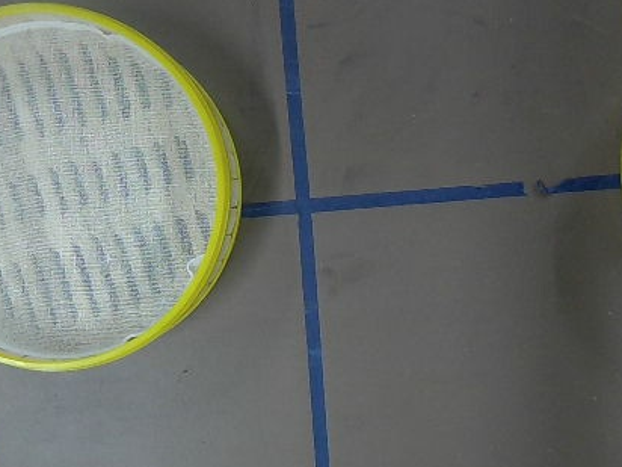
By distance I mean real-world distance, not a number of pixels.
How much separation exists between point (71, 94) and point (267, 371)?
0.735ft

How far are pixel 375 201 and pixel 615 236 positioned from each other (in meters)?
0.172

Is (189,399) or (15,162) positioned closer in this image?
(15,162)

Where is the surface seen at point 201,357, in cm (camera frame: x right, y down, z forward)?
(-7.7, 8.8, 49.0)

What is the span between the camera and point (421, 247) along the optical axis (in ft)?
1.600

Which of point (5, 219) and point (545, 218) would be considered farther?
point (545, 218)

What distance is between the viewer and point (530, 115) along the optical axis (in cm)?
48.5

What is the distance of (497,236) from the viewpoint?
488 millimetres

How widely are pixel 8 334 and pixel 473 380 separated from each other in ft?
1.032

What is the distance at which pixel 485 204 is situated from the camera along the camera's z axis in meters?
0.487

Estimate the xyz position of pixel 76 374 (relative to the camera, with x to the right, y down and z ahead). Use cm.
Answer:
(-16.5, 9.9, 49.0)

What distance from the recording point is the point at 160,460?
1.620 feet

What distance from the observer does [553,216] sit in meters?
0.488

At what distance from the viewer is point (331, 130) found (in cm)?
48.4

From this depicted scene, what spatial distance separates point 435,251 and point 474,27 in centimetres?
15.4

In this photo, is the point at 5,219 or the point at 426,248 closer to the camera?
the point at 5,219

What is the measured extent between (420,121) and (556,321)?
17.1cm

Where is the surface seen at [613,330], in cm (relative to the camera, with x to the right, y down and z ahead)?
(21.7, 6.9, 49.1)

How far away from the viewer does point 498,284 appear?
0.489 m

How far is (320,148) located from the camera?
1.590ft

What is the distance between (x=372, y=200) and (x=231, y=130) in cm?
10.7
